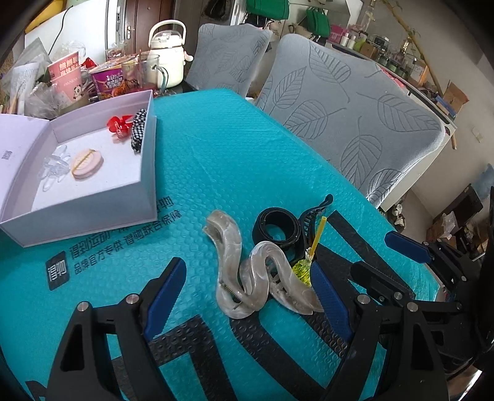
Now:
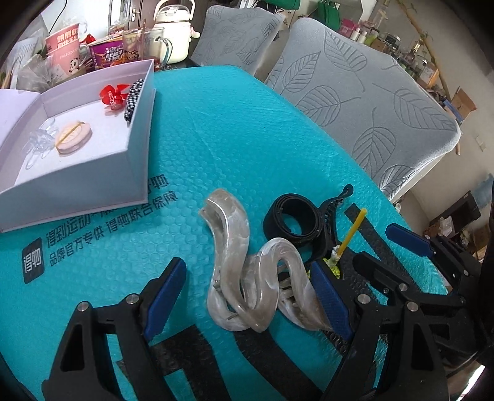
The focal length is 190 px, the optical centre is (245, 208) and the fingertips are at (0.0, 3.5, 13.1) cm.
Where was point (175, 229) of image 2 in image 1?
[181, 240]
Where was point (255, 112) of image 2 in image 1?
[246, 134]
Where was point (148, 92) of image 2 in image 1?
[151, 121]
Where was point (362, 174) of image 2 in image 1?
[345, 183]
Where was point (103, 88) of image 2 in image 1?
[110, 119]
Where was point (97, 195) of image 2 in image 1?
[114, 216]
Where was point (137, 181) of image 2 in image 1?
[148, 203]
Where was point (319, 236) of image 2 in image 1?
[298, 240]
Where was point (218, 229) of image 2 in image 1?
[219, 241]
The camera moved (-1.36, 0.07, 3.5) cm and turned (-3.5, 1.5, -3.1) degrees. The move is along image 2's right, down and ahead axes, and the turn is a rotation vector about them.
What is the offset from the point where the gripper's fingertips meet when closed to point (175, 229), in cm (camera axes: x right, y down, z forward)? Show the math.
Match in image 1: (181, 240)
Lens distortion: small
Corrected for the turn = (181, 240) rotated by (3.5, -1.5, 3.1) degrees = (175, 225)
Shift in y = 225 - 229 = -4 px, too small to triangulate
Estimated depth ≈ 13.7 cm
Right of the camera ≈ -5.4 cm
Down from the camera ≈ 1.6 cm
From the fingertips = (right, down, depth) - fingertips = (-5.4, 1.6, 13.7) - (0.0, 3.5, 13.1) = (-5.4, -1.9, 0.6) cm
Would closing now pinch that exact spot? no
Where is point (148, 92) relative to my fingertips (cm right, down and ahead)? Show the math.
Match in image 1: (151, 121)
Lens distortion: too large to triangulate
Estimated depth ≈ 17.2 cm
Right of the camera ≈ -11.5 cm
Down from the camera ≈ -13.8 cm
From the fingertips = (right, down, depth) - fingertips = (-11.5, -13.8, 17.2) - (0.0, 3.5, 13.1) = (-11.5, -17.3, 4.1) cm
Would closing now pinch that exact spot? no
